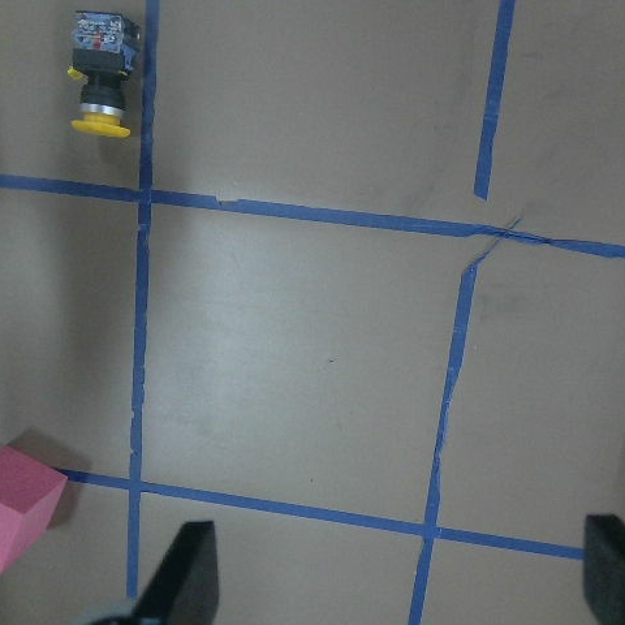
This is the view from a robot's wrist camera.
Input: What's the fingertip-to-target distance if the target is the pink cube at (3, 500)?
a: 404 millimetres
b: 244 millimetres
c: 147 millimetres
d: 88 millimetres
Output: a
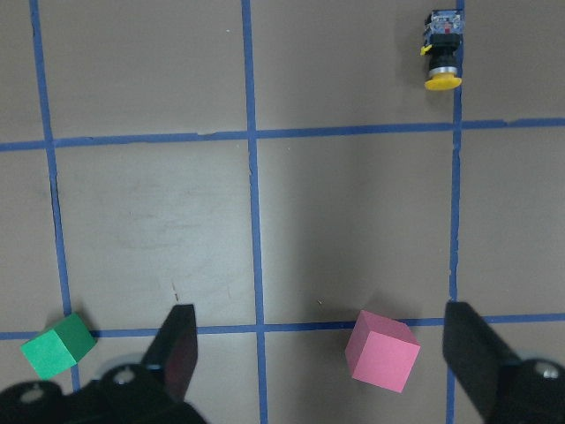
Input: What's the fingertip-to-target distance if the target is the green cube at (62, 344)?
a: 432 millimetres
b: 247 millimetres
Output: a
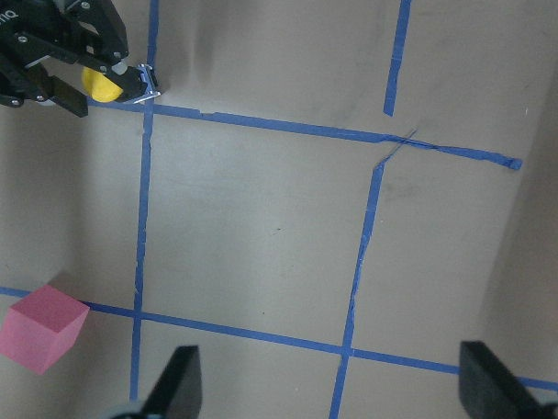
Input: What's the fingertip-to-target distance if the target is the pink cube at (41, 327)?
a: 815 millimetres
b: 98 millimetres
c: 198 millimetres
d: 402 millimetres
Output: d
